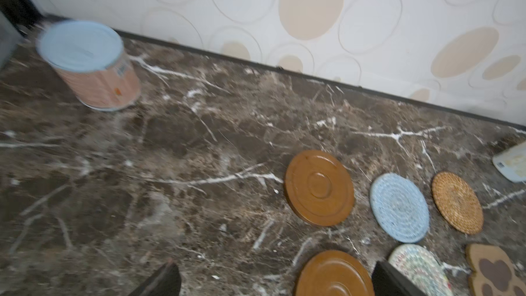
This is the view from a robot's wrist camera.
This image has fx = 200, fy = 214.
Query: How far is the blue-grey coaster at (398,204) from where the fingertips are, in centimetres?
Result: Estimated at 29.7 cm.
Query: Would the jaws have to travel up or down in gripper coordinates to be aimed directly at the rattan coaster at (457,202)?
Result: Go down.
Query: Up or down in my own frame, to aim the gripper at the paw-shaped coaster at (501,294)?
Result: It's down in the gripper's frame.
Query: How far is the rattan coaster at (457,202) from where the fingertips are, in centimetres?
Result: Estimated at 41.8 cm.
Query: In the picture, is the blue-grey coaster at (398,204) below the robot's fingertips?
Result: No.
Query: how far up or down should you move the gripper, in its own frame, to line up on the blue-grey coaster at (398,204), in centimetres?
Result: Move 11.2 cm down.
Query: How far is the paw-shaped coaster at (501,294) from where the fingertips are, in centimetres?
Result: Estimated at 42.6 cm.
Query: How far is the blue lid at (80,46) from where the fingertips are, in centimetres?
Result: Estimated at 30.6 cm.
